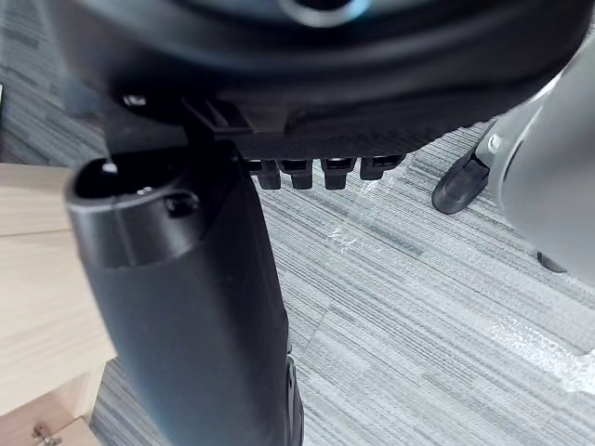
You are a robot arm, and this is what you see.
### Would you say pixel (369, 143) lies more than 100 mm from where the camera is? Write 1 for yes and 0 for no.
0

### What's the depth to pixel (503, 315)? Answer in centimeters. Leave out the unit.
55.7

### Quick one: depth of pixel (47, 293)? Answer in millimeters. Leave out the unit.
545

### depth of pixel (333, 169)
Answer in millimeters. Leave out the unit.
114

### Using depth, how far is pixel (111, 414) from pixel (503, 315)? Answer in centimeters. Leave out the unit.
135.2

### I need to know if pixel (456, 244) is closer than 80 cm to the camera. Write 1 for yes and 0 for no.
1

